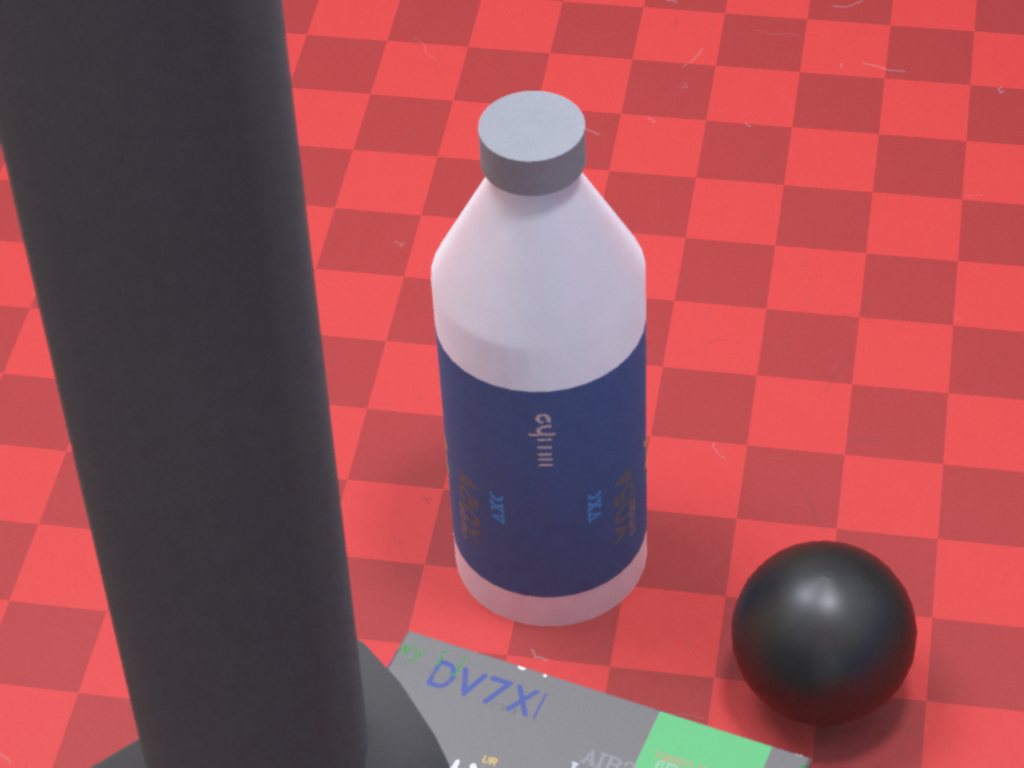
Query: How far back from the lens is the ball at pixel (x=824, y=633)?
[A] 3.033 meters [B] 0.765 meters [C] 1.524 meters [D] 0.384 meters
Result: B
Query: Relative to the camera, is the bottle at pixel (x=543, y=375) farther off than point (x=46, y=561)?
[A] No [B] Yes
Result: A
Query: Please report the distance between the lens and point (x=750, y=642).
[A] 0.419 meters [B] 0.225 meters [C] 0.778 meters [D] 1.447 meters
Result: C
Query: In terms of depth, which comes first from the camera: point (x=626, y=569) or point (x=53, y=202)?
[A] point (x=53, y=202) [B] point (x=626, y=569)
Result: A
